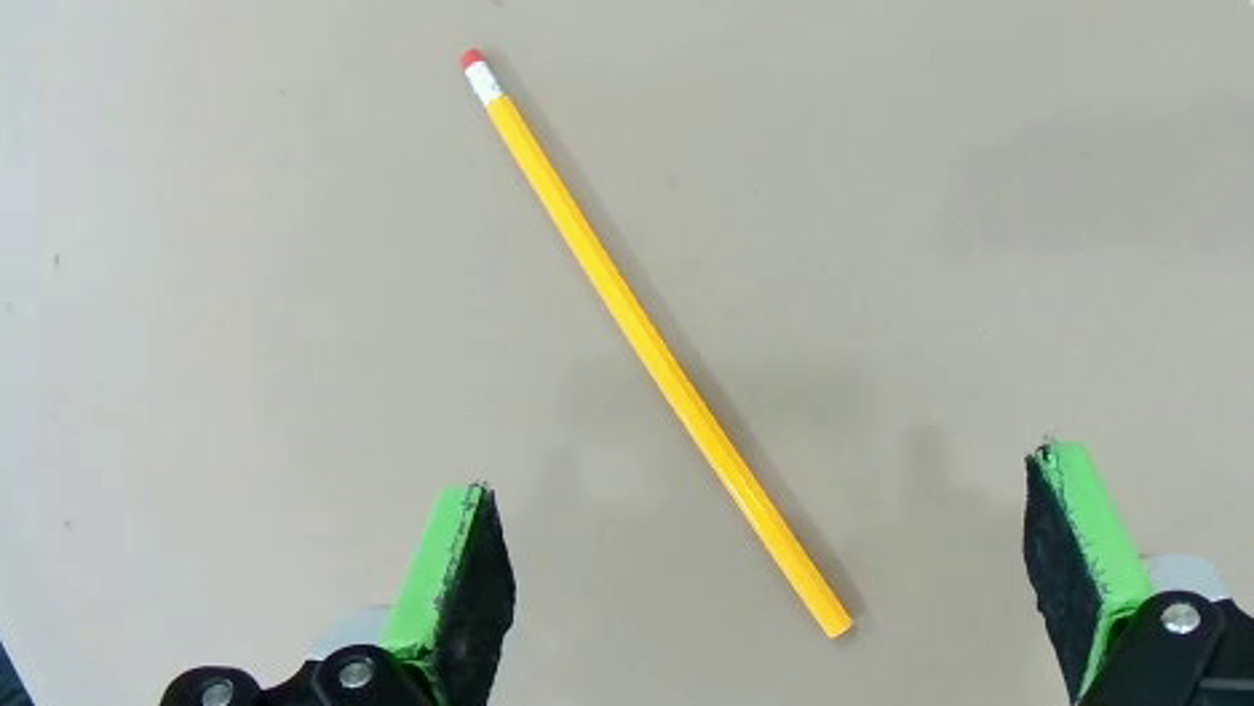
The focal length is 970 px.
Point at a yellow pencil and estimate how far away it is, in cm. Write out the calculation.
Position in the image: (656, 343)
Endpoints: (464, 58), (842, 635)
Size in the image = sqrt((842 - 464)^2 + (635 - 58)^2) = 690 px
Physical size: about 18.5 cm
Distance = focal length * physical size / size in the image = 970 * 18.5 / 690 = 26.0 cm
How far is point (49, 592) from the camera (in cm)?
27.8
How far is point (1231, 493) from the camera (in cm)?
22.3
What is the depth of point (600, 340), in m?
0.254
